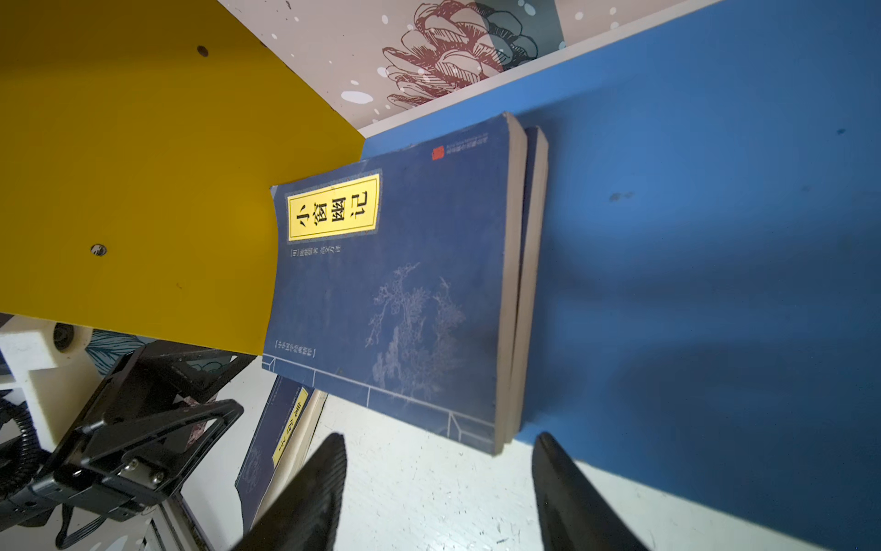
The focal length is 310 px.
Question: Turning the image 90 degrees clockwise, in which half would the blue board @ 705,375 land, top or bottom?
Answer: bottom

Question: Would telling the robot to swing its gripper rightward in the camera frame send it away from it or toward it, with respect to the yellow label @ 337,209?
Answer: away from it

